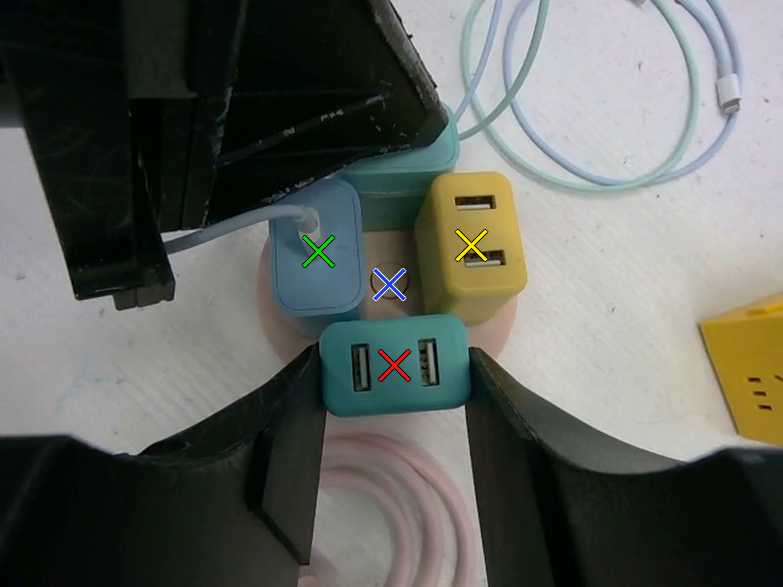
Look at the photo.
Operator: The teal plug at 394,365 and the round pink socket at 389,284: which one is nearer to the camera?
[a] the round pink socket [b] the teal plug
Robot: b
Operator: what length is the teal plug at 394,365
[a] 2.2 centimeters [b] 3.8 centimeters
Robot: b
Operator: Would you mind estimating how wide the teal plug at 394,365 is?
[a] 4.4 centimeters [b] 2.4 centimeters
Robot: b
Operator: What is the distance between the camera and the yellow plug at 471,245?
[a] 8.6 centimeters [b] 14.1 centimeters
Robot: b
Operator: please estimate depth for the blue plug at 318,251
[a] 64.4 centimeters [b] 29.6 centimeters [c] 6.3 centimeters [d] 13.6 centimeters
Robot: d
